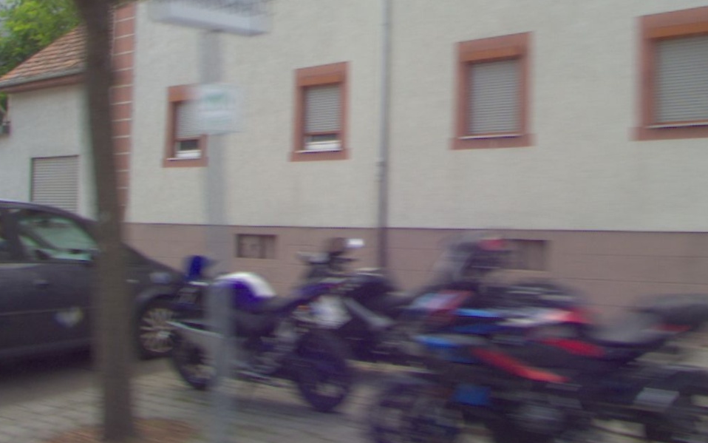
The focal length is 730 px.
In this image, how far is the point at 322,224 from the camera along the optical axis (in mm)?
11533

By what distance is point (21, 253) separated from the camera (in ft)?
22.1

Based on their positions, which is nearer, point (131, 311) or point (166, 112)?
point (131, 311)

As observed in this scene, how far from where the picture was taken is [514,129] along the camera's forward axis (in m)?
9.56

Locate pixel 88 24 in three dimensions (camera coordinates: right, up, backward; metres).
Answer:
(-1.73, 1.25, -4.99)

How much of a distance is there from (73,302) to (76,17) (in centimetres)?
310

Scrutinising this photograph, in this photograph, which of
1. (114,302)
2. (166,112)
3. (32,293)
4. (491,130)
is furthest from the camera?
(166,112)

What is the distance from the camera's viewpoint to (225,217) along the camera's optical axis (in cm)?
1295

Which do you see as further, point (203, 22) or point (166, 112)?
point (166, 112)

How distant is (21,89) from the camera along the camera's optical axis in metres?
16.7

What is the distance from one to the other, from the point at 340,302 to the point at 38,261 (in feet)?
9.96

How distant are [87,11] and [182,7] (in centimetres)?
156

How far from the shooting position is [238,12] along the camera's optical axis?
3.93m

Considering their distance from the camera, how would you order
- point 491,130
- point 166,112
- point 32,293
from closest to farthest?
point 32,293 < point 491,130 < point 166,112

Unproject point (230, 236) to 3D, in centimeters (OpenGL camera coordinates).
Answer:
(-209, -24, -1283)

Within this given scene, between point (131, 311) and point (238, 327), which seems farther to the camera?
point (238, 327)

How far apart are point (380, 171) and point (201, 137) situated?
13.8 feet

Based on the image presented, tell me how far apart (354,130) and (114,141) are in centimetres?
643

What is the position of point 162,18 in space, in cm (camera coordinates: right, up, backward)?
(-92, 96, -367)

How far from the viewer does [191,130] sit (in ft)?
45.0

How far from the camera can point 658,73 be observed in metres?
8.33

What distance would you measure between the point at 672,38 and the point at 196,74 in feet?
28.1

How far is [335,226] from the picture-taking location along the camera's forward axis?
11361mm
